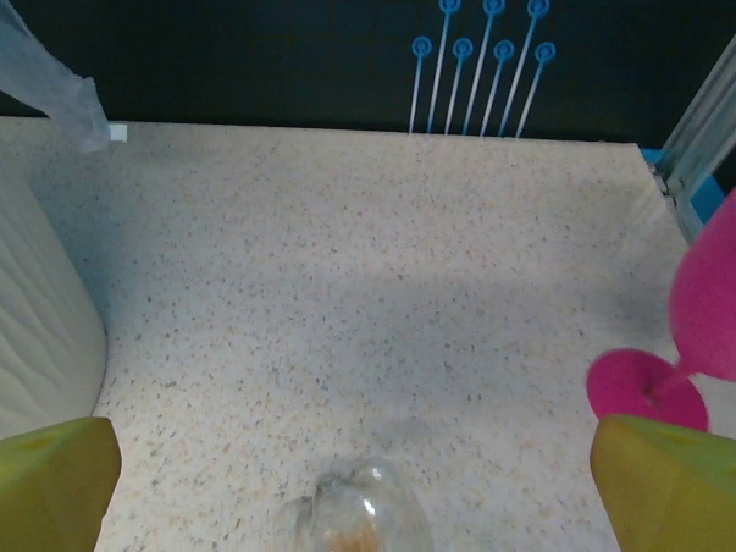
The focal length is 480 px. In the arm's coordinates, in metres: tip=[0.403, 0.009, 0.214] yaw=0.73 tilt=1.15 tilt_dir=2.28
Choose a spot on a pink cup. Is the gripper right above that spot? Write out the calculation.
Pink cup: at (687, 320)
Spot straight below the gripper: below the picture
Error right in the picture ≈ 0.168 m
Error up in the picture ≈ 0.093 m
Picture right, in the arm's axes = (cos(yaw), sin(yaw)) = (cos(0.73), sin(0.73)) = (0.745, 0.667)
Picture up, in the arm's axes = (-sin(yaw), cos(yaw)) = (-0.667, 0.745)
Move = error right · picture right + error up · picture up = 0.168 · (0.745, 0.667) + 0.093 · (-0.667, 0.745) = (0.063, 0.181) m
New position = tip + move = (0.403, 0.009) + (0.063, 0.181) = (0.466, 0.190) m
Distance to move = √(0.063² + 0.181²) = 0.192 m
Lined up (within 0.02 m)? 0.192 ≥ 0.02, so no
